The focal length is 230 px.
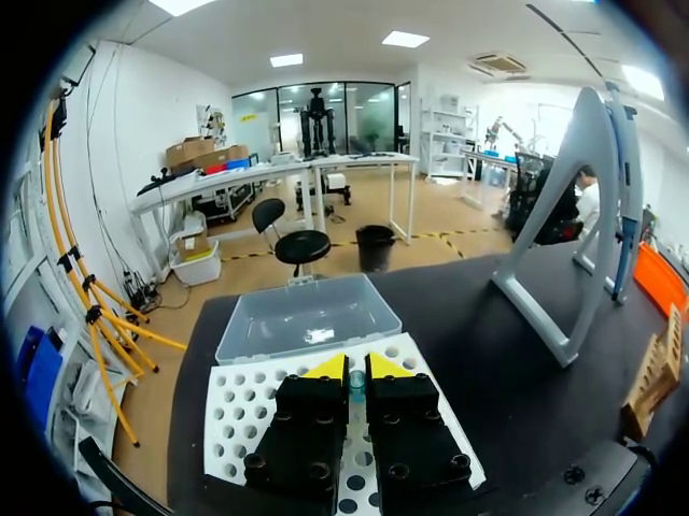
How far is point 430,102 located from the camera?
3.437 metres

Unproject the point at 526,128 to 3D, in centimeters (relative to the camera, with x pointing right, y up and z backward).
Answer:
(425.9, 351.6, -364.8)

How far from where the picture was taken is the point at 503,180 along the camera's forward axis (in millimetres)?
3585

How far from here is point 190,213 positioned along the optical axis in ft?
6.912

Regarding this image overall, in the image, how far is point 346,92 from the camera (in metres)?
4.206

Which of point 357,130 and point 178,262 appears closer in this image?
point 178,262

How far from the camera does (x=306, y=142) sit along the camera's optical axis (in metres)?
2.496

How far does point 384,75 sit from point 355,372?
20.109 feet

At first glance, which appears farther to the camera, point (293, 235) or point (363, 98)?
point (363, 98)

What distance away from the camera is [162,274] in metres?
1.526

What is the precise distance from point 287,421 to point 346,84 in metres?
5.959

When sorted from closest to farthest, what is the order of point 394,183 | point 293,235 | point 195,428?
1. point 195,428
2. point 293,235
3. point 394,183

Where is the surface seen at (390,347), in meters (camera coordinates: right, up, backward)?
(0.021, -0.048, -0.134)

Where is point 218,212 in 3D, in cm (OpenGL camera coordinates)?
(-168.4, 70.0, -237.3)

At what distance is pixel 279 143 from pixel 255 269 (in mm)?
4306

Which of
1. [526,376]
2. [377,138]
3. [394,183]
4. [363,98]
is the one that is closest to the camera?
[526,376]

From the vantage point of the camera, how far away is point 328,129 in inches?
99.26

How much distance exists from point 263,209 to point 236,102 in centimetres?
504.5

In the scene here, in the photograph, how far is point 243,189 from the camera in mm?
2877

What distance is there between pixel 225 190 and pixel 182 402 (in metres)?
2.745

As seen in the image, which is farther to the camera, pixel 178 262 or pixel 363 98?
pixel 363 98

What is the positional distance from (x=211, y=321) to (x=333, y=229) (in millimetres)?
2079

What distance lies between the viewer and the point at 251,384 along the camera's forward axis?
0.106 m
